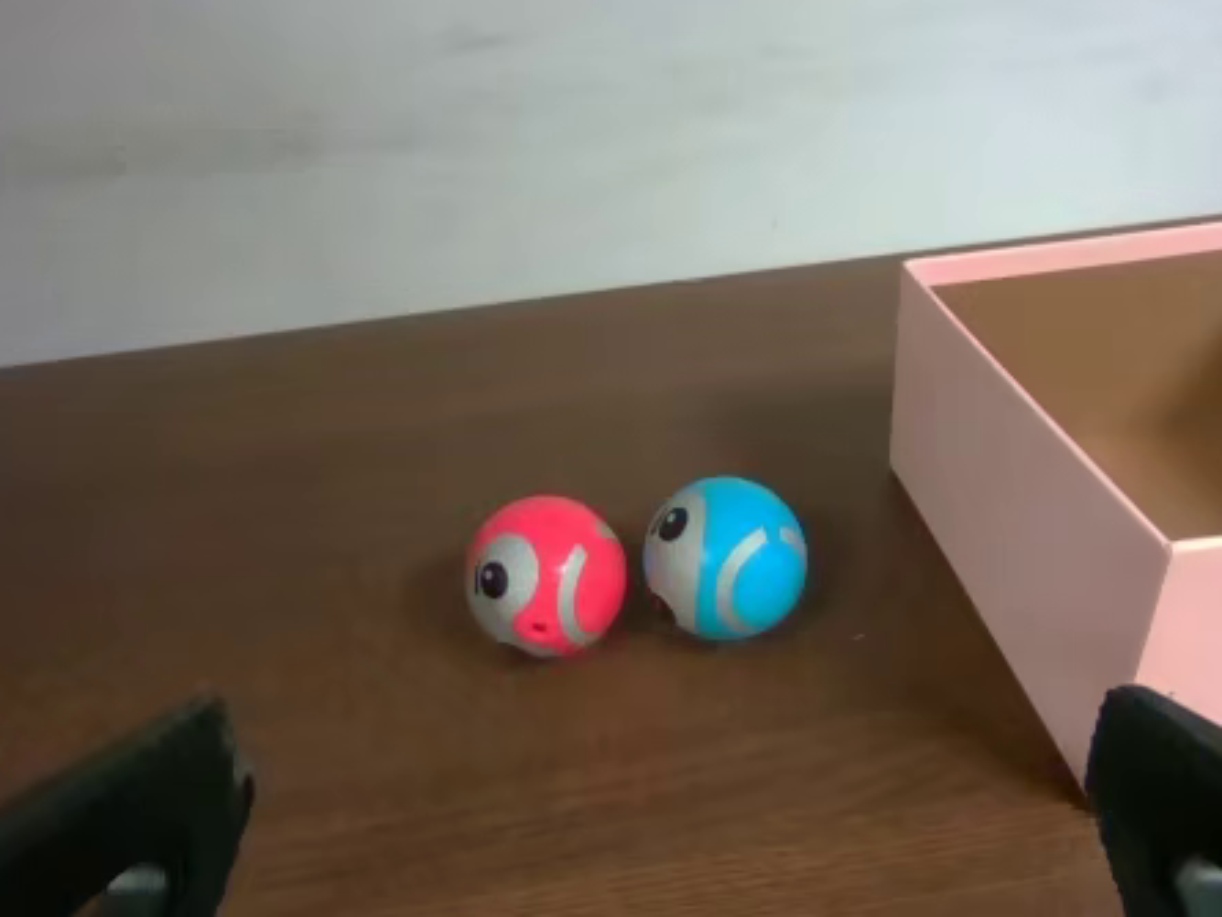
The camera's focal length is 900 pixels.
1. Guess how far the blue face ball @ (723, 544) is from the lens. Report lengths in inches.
The depth is 11.9 in.
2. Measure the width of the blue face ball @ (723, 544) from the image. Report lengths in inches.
Maybe 2.2 in.
